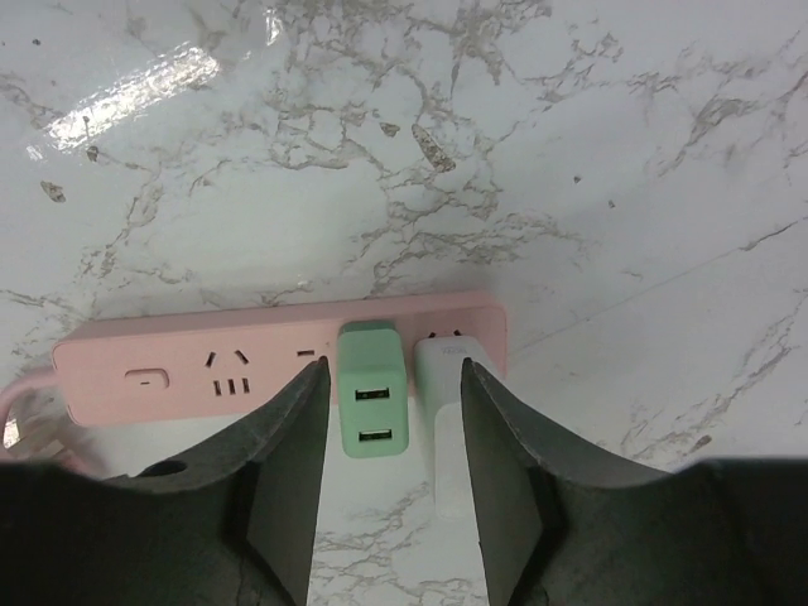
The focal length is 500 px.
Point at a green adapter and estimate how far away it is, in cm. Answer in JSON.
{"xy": [371, 373], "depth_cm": 17.9}
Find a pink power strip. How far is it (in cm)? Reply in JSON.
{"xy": [211, 362], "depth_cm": 21.8}
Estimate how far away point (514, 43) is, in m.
0.213
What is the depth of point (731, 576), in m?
0.034
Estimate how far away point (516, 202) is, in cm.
23.6
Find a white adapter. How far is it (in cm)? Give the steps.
Pixel: (438, 356)
Endpoints: (455, 336), (463, 516)
Size in the image = sqrt((463 - 455)^2 + (516 - 336)^2) = 180 px
Physical size: about 7.4 cm
Depth = focal length * physical size / size in the image = 500 * 7.4 / 180 = 20.6 cm
